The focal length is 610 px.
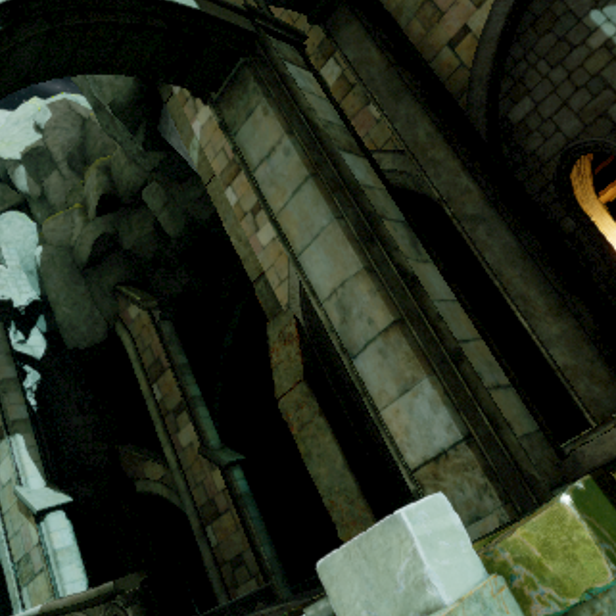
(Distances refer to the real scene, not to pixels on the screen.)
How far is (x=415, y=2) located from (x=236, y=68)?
485cm

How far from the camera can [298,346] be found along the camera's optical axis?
10079 millimetres

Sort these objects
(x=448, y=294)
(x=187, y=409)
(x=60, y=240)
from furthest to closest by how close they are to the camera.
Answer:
(x=60, y=240) → (x=187, y=409) → (x=448, y=294)

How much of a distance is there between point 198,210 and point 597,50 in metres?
14.4

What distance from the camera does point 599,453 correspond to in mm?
3886

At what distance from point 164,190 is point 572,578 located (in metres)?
20.3

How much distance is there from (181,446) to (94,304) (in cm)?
686

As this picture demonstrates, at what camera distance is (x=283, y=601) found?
9.63 metres

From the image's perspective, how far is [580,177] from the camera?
1043cm

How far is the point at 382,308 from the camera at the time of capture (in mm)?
4327

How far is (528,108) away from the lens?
25.7 feet

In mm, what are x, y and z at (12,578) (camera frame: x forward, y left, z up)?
(16308, 7572, -6950)

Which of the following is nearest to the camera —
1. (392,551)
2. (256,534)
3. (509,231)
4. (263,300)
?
(392,551)

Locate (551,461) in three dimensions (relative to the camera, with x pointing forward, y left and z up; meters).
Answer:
(4.08, -1.64, -1.03)

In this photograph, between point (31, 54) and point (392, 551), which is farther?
point (31, 54)

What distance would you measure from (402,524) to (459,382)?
1719 mm

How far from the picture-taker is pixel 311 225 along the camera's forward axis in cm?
479

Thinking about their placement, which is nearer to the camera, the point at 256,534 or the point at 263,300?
the point at 263,300

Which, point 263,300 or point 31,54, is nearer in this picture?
point 31,54

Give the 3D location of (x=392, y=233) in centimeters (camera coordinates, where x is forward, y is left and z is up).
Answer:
(469, -66, 58)

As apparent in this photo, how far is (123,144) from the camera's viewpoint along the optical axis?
59.4ft

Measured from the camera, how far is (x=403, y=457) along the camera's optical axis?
4284 mm

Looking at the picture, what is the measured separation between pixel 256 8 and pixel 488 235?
3.56 meters
